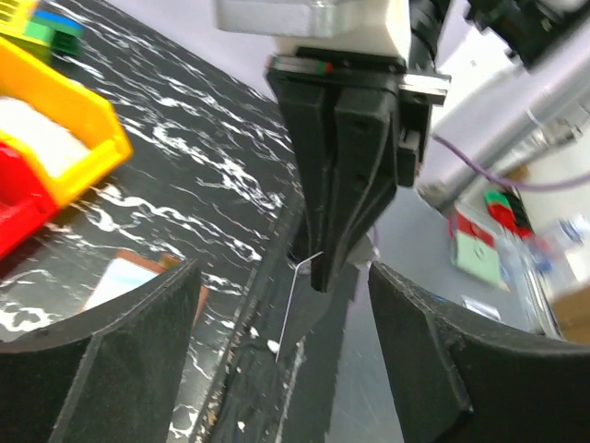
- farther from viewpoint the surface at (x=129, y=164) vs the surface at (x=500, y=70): the surface at (x=129, y=164)
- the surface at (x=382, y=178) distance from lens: 20.7cm
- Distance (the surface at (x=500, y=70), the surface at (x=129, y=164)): 46.3cm
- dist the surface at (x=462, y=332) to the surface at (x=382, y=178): 14.2cm
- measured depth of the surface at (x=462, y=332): 7.6cm
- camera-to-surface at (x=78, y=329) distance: 7.6cm
